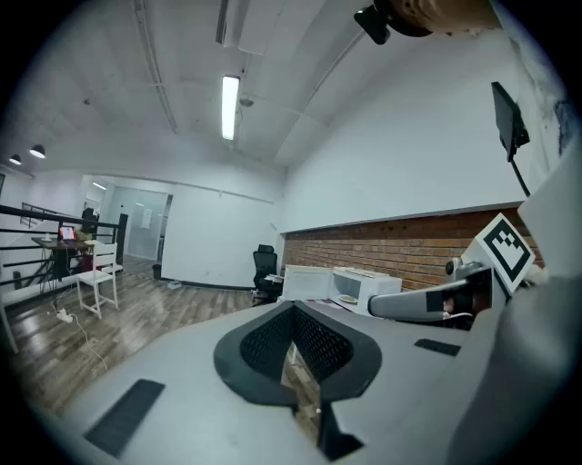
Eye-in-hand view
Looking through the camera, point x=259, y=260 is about 2.55 meters away.
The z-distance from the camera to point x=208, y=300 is 2.02 meters.
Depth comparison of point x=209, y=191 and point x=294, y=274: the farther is point x=209, y=191.
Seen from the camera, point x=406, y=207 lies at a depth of 0.74 meters.
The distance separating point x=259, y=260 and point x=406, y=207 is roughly 2.36 meters.
